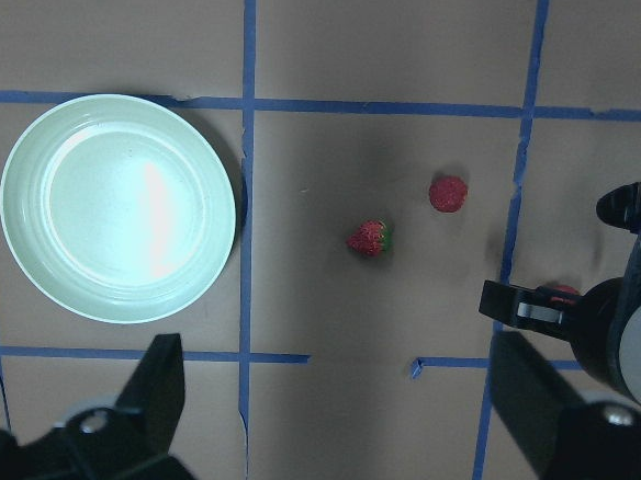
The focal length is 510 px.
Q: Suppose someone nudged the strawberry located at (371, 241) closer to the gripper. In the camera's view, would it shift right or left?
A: left
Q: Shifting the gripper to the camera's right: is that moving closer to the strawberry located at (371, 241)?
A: yes
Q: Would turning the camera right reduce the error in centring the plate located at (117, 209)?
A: no
